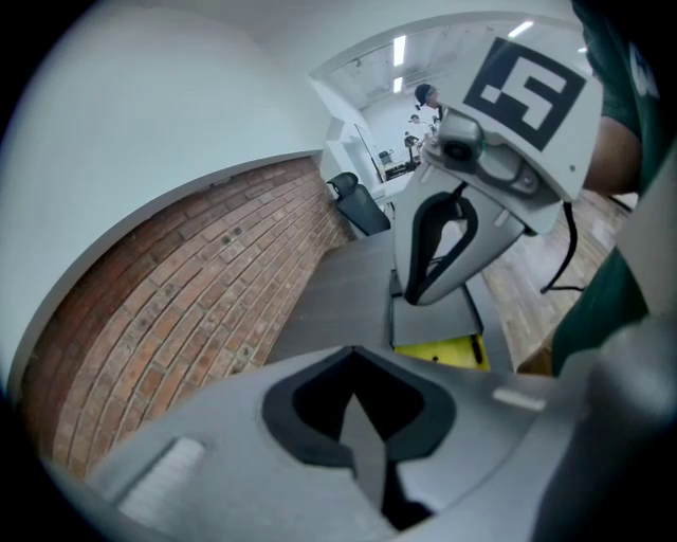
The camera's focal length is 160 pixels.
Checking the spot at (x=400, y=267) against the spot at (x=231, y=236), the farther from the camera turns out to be the spot at (x=231, y=236).
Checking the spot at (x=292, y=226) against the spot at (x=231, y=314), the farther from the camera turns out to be the spot at (x=292, y=226).
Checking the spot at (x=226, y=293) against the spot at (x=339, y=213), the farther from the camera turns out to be the spot at (x=339, y=213).
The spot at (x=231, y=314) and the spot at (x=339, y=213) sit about 128 centimeters from each other.
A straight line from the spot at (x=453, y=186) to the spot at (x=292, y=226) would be 97 centimeters long.
